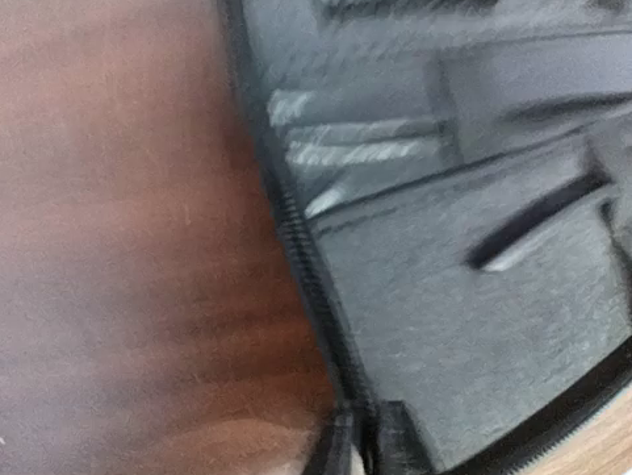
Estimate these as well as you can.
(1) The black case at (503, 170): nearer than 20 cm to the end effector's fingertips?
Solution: yes
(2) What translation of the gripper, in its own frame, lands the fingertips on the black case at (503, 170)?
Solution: right by 4.7 cm, up by 3.1 cm and forward by 7.7 cm
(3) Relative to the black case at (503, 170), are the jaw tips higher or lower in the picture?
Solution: lower
